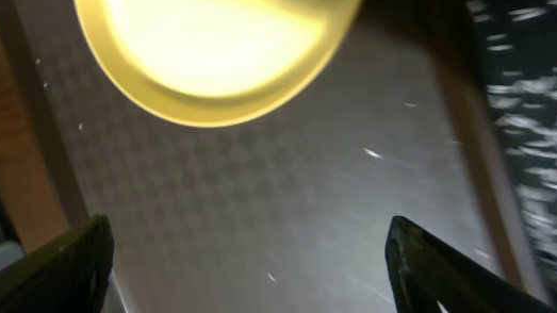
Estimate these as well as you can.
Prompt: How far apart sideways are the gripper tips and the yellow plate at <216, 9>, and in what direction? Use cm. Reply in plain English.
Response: Seen from the wrist camera, the yellow plate at <216, 9> is offset from the fingertips by 1.8 centimeters to the left.

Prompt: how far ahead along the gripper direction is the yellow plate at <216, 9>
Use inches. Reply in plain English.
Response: The approach depth from the fingertips to the yellow plate at <216, 9> is about 5.6 inches.

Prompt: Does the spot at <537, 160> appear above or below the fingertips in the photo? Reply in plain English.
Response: The spot at <537, 160> appears above the fingertips in the photo.

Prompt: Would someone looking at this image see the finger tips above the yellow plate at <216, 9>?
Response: No.

